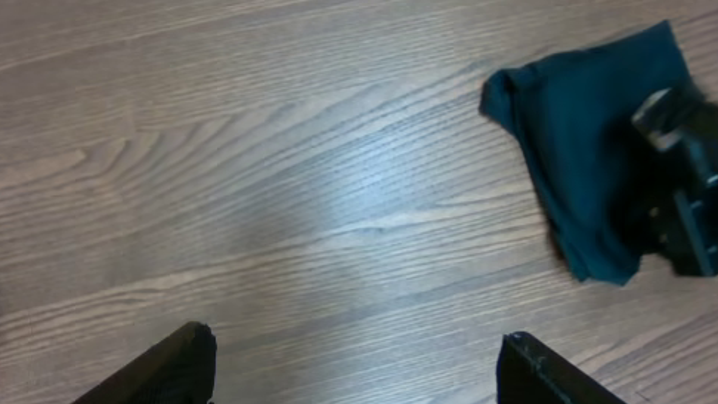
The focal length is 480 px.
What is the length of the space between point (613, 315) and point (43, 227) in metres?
0.513

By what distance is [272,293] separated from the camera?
1.381ft

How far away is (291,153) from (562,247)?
0.259 metres

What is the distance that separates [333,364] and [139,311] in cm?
17.1

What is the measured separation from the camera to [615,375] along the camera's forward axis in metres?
0.442

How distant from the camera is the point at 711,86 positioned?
1.531 ft

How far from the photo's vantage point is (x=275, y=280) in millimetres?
422

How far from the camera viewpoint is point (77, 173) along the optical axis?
41.3 cm

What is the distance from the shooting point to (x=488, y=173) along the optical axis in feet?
1.453

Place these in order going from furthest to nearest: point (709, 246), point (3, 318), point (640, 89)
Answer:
point (640, 89) → point (3, 318) → point (709, 246)

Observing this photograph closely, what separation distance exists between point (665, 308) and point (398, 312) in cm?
25.3

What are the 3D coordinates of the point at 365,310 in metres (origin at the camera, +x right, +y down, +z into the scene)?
(0.006, 0.094, 0.427)

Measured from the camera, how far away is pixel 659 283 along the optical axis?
45.1 cm

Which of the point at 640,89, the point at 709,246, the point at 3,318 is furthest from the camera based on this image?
the point at 640,89

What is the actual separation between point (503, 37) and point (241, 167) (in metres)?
0.275

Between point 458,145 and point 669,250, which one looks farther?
point 458,145

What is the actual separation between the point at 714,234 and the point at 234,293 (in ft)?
1.211

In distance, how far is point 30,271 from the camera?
40.6 centimetres

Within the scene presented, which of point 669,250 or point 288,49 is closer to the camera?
point 669,250

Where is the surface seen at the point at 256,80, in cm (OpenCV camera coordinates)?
(-9.3, -11.0, 43.1)

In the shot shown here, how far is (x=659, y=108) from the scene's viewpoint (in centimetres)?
35.0

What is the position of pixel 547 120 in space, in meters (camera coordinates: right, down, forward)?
(0.167, -0.072, 0.422)

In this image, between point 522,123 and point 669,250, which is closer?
point 669,250
